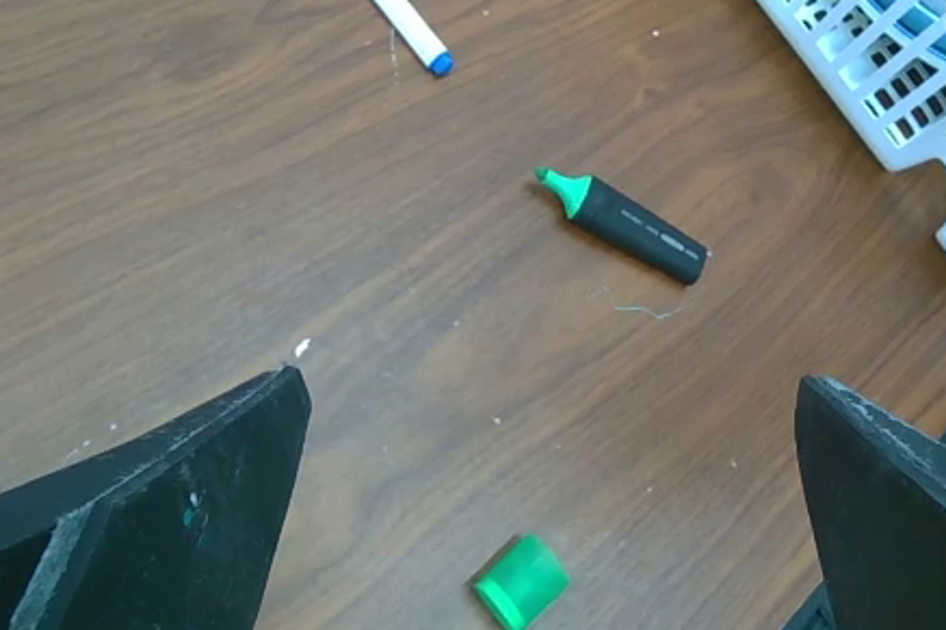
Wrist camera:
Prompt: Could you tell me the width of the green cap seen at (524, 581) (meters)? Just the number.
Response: 0.034

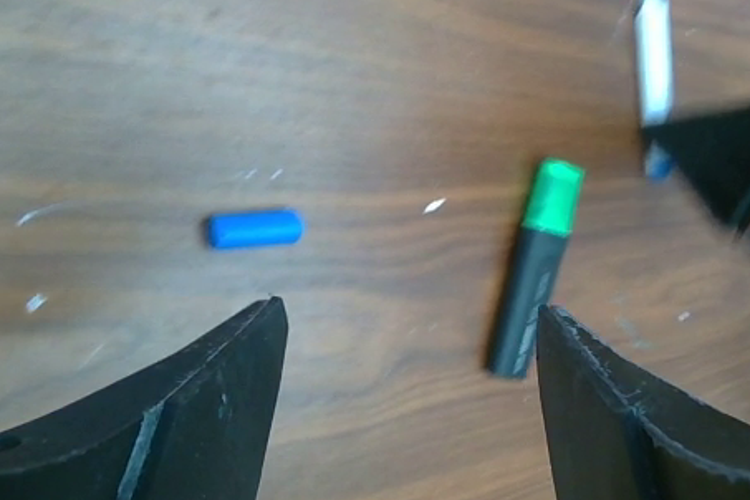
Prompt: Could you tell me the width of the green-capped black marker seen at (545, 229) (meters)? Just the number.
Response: 0.022

